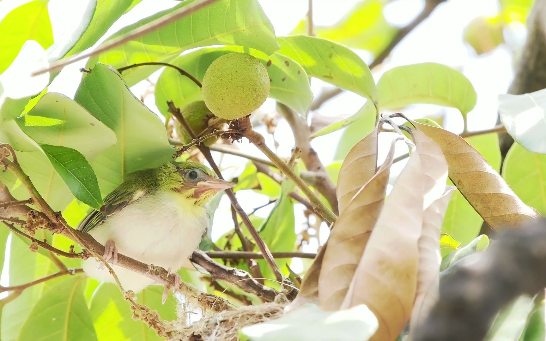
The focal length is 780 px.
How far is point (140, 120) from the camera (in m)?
0.367
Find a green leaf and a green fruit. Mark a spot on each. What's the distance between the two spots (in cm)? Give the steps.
Green leaf: pixel (200, 61), depth: about 40.3 cm
Green fruit: pixel (235, 86), depth: about 33.7 cm
Gap in the image plane: about 2.9 cm
Depth gap = 40.3 - 33.7 = 6.6 cm
Distance = sqrt(gap in the image plane^2 + depth gap^2) = sqrt(2.9^2 + 6.6^2) = 7.2 cm
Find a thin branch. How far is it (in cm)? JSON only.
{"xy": [229, 194], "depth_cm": 42.1}
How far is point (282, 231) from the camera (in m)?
0.458
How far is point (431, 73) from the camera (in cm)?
41.6
